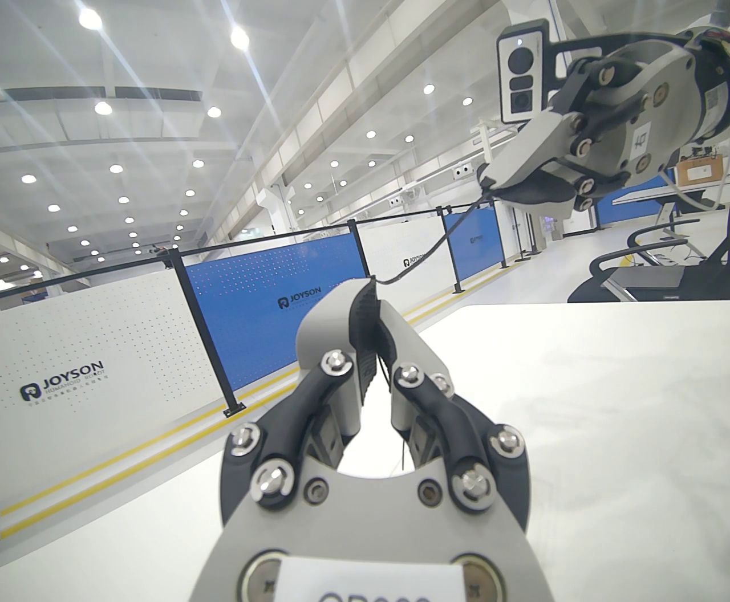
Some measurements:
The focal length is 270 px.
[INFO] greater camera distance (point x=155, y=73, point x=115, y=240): Point x=115, y=240
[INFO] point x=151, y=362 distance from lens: 1.73 meters
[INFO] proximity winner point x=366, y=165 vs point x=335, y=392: Point x=335, y=392
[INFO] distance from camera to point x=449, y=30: 3.66 meters
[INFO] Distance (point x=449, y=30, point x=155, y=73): 3.92 meters
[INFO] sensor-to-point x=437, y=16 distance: 3.27 meters
